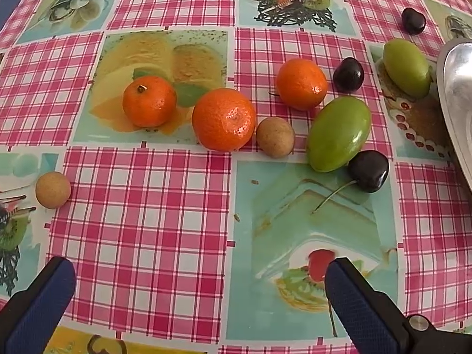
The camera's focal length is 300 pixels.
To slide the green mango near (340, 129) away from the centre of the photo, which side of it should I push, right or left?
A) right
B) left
B
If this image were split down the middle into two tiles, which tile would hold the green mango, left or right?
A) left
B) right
B
